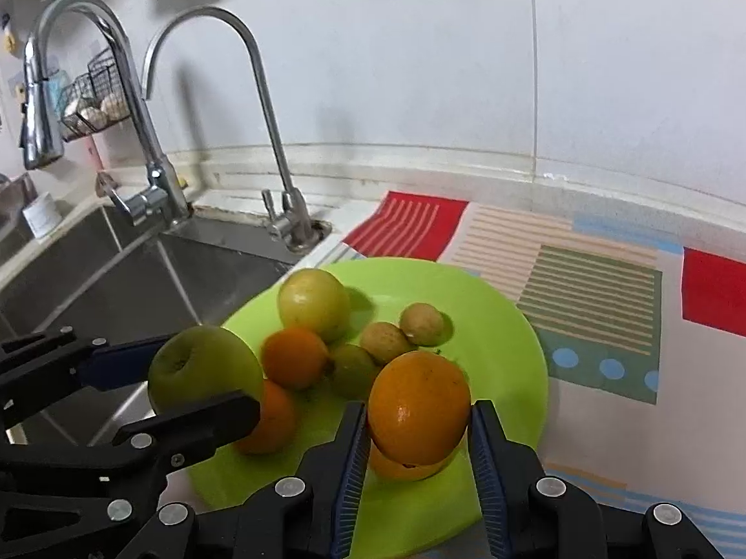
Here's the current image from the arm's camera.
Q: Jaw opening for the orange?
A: About 1.1 in
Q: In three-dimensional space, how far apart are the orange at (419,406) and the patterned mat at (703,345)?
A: About 9.5 in
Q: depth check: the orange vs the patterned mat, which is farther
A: The patterned mat
